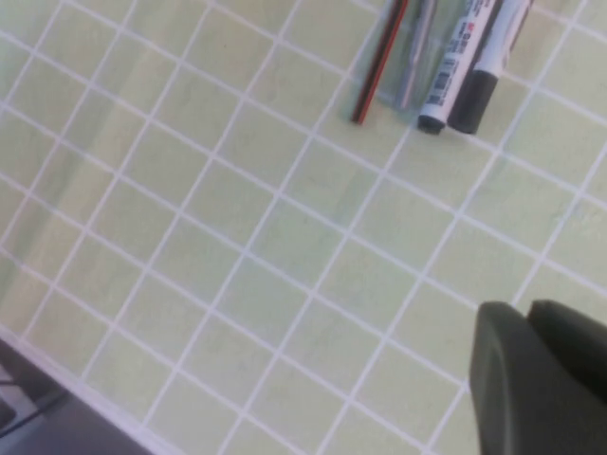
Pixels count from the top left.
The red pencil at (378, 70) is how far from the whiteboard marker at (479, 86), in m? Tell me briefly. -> Approximately 0.057 m.
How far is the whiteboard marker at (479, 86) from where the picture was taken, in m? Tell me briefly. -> Close to 0.308 m.
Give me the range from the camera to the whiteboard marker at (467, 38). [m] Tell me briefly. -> Around 0.310 m.
